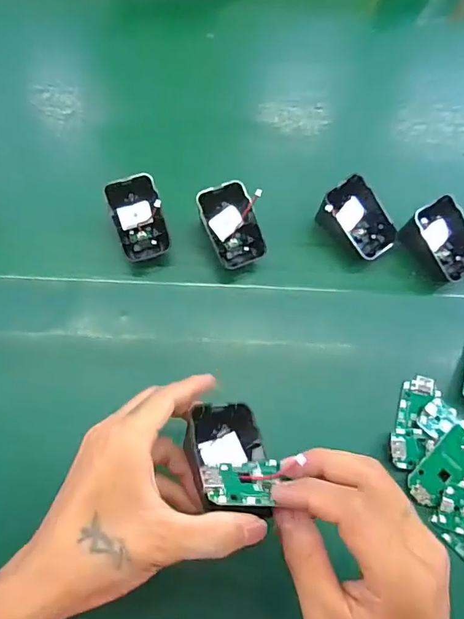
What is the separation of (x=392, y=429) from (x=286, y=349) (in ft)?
0.332

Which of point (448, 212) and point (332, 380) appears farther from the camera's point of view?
point (448, 212)

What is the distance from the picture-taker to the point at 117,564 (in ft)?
0.688

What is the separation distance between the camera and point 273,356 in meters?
0.371

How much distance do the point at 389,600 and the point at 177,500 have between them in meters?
0.125

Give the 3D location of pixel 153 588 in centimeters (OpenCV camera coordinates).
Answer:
(-6.8, 24.0, 37.6)

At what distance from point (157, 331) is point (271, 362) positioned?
0.315ft

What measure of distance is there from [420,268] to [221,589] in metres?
0.336

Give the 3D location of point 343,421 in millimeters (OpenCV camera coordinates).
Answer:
(86, 89, 367)

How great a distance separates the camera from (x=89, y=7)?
59.6cm

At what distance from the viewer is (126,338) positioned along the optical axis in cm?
36.2

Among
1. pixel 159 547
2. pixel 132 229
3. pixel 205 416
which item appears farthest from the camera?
pixel 132 229

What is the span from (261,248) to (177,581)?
0.297 metres

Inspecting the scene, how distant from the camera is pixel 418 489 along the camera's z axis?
349mm

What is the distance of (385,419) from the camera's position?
369 mm

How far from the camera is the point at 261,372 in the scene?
369 mm

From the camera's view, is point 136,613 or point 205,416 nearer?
point 205,416

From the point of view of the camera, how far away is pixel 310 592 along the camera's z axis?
22.8cm

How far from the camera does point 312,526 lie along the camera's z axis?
239 millimetres

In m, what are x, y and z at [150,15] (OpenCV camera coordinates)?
(-0.112, -0.395, 0.625)

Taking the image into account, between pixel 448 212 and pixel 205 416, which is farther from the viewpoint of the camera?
pixel 448 212

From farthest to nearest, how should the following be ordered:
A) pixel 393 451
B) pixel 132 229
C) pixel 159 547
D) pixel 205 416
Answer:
pixel 132 229 → pixel 393 451 → pixel 205 416 → pixel 159 547
